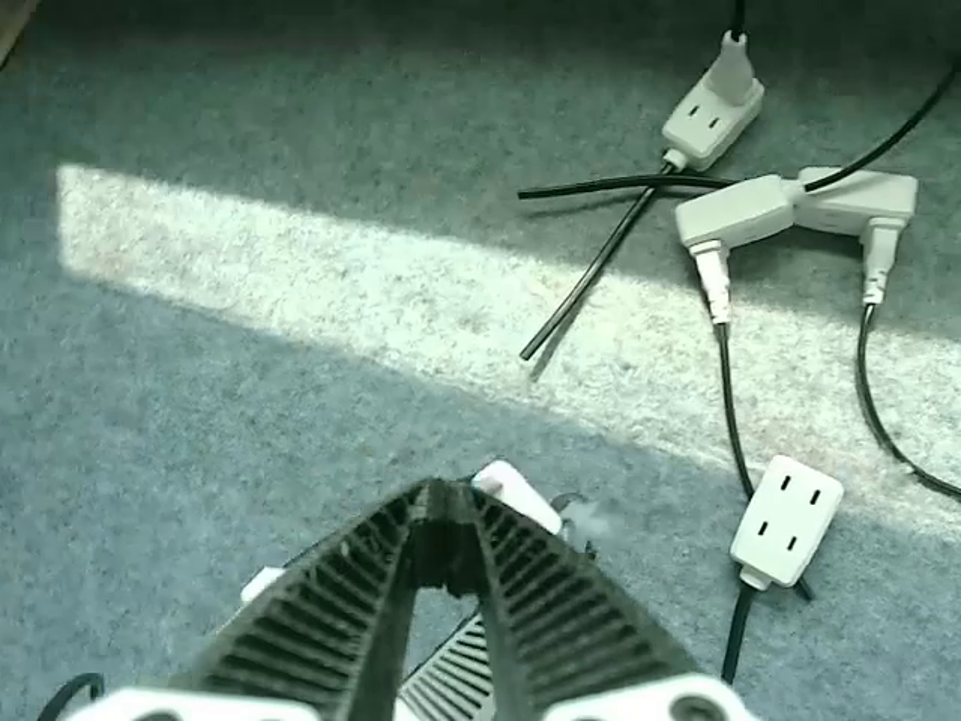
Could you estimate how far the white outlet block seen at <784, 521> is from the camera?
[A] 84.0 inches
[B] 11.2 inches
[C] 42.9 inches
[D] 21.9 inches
[B]
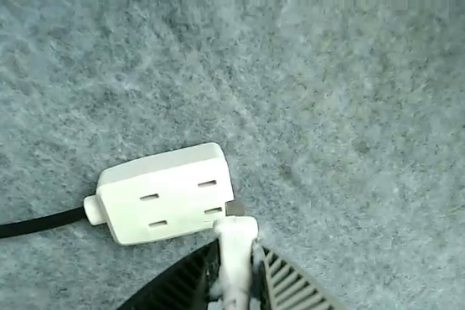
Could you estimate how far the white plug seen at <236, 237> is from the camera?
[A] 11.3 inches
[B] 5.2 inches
[B]
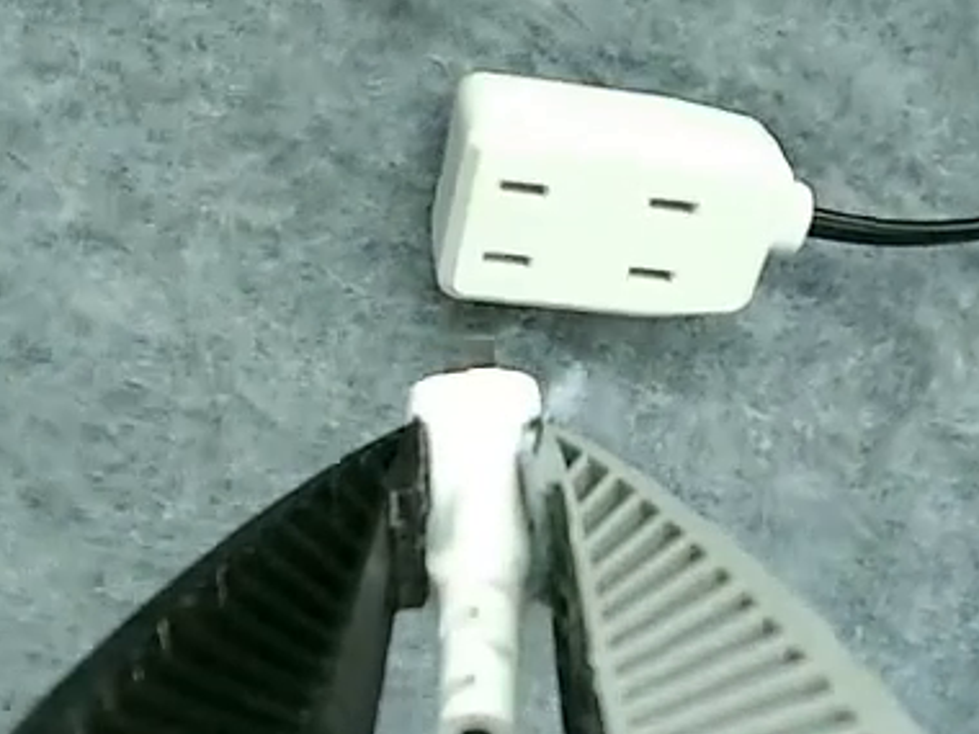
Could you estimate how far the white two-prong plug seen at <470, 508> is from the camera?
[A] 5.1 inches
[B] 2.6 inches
[A]
